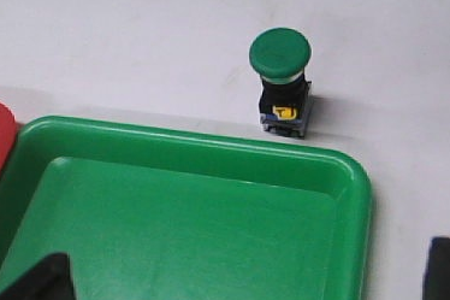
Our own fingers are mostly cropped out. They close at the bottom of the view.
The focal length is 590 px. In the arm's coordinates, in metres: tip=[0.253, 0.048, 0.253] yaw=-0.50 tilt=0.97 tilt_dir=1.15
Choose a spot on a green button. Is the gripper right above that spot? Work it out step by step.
Green button: pixel (279, 52)
Going straight down, the gripper lands: below the picture
Offset right in the picture ≈ 0.000 m
Offset up in the picture ≈ 0.205 m
Picture right, in the arm's axes = (cos(yaw), sin(yaw)) = (cos(-0.50), sin(-0.50)) = (0.878, -0.479)
Picture up, in the arm's axes = (-sin(yaw), cos(yaw)) = (0.479, 0.878)
Move = offset right × picture right + offset up × picture up = 0.000 × (0.878, -0.479) + 0.205 × (0.479, 0.878) = (0.098, 0.180) m
Goal = tip + move = (0.253, 0.048) + (0.098, 0.180) = (0.351, 0.228) m
Distance to move = √(0.098² + 0.180²) = 0.205 m
Lined up (within 0.02 m)? 0.205 ≥ 0.02, so no
